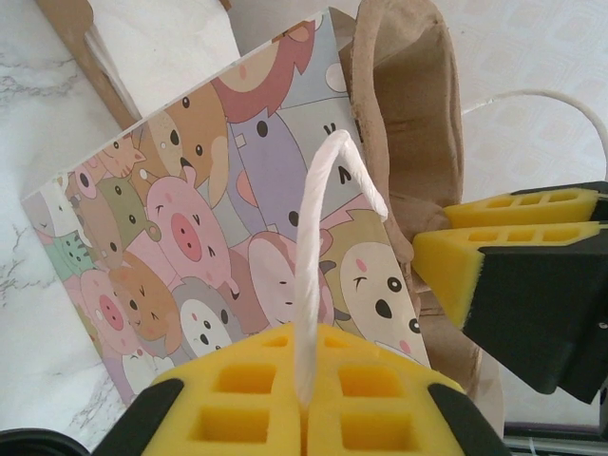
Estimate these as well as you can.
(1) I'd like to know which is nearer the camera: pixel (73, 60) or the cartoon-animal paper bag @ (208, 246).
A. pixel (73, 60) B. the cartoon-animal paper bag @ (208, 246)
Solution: B
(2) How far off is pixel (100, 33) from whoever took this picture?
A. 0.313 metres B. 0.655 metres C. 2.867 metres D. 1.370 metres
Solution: A
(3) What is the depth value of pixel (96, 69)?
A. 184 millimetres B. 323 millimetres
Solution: B
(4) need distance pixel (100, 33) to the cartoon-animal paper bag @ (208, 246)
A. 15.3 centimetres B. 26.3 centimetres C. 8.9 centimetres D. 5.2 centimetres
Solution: B
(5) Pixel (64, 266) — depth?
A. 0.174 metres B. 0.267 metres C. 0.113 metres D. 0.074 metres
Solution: B
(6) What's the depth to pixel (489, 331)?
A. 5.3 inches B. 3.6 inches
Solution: A
